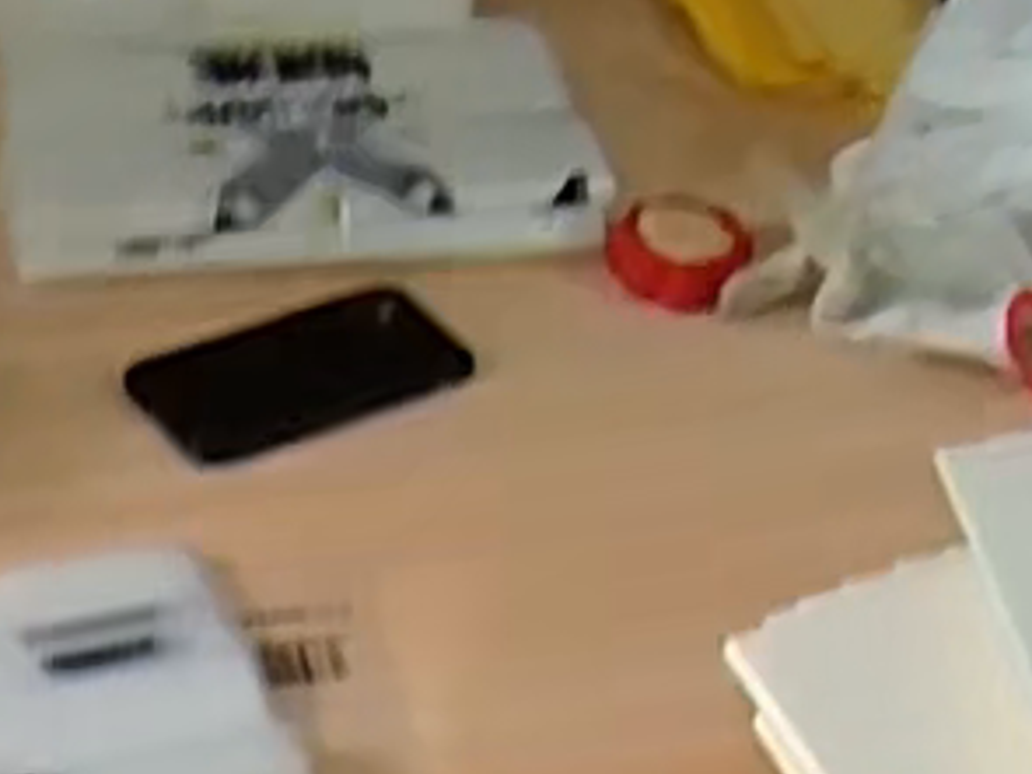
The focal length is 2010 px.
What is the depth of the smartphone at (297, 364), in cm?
90.2
